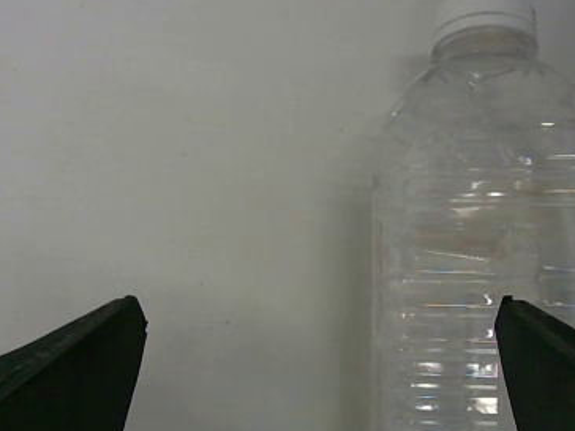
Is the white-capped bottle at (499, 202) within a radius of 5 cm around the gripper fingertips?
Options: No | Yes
No
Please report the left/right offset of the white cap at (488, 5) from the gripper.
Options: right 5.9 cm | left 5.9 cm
right 5.9 cm
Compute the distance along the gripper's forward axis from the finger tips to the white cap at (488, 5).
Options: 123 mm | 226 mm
123 mm
